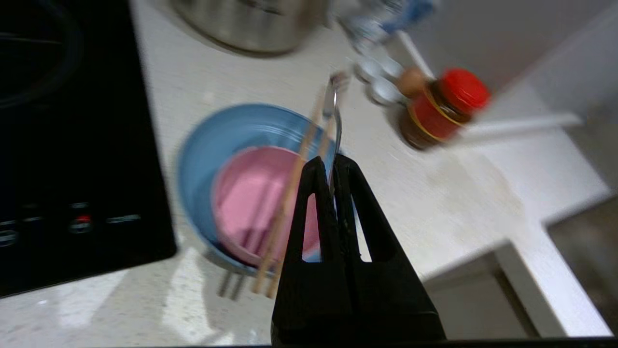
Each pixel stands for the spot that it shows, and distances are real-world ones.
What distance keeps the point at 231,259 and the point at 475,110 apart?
1.113ft

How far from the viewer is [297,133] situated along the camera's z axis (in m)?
0.376

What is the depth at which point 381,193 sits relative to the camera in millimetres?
364

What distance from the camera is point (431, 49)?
19.62 inches

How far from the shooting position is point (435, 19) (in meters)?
0.485

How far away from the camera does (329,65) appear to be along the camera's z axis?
1.481ft

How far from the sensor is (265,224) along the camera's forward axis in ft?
1.021

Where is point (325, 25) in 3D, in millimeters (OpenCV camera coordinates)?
(26, -238, 494)

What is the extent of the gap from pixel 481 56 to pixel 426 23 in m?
0.107

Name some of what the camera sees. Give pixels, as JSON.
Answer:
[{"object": "fork", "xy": [333, 120]}, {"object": "black glass cooktop", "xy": [67, 145]}]

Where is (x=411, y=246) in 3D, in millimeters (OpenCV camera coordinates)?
(111, 76, 342)

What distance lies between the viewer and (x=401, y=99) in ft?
1.471

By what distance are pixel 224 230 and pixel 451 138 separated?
33.8 cm

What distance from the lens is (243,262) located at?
273 mm
